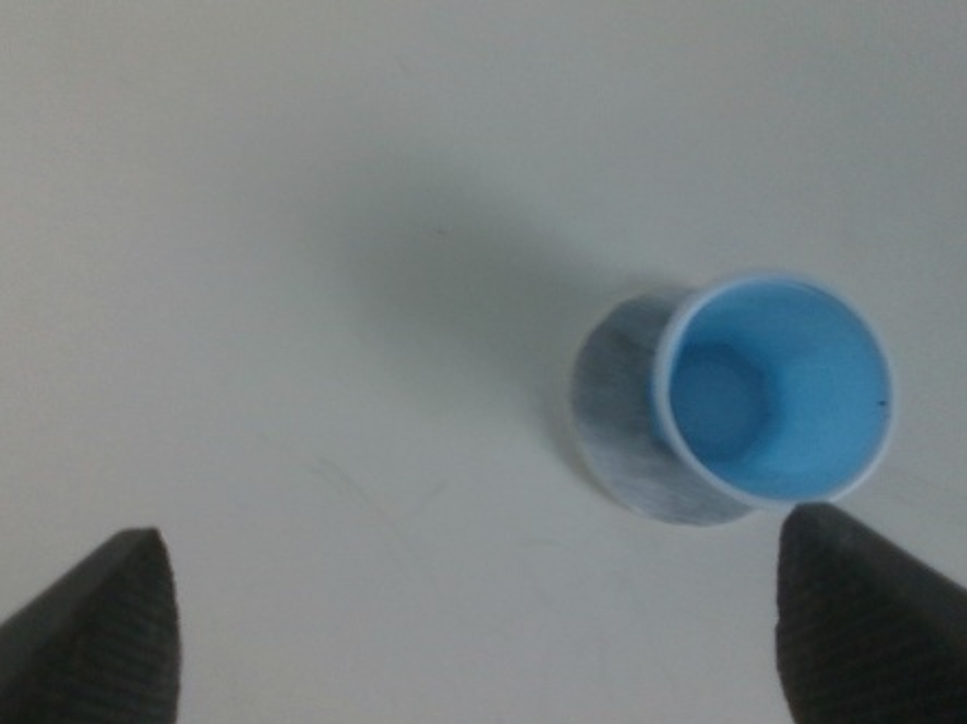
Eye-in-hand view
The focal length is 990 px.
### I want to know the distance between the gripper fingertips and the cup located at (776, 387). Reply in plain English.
The distance separating the cup located at (776, 387) from the fingertips is 9.7 inches.

